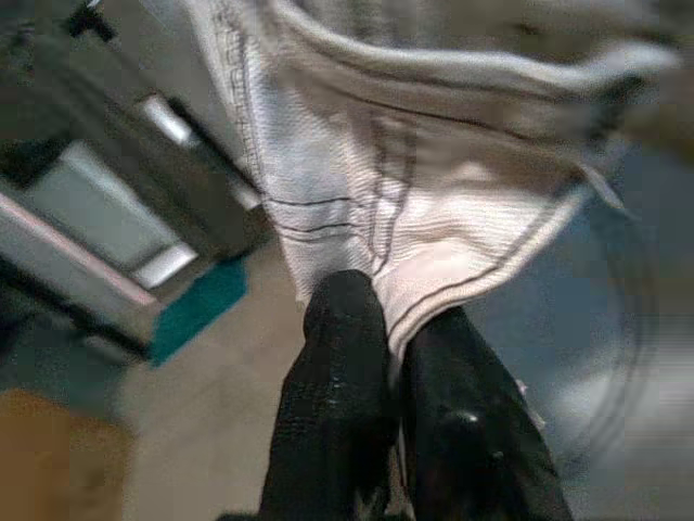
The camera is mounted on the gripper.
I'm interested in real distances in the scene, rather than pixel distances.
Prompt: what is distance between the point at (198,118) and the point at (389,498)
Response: Roughly 88.8 cm in a straight line.

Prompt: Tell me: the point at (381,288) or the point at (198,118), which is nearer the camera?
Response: Should be the point at (381,288).

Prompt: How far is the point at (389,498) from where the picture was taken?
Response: It's roughly 7.2 cm from the lens.

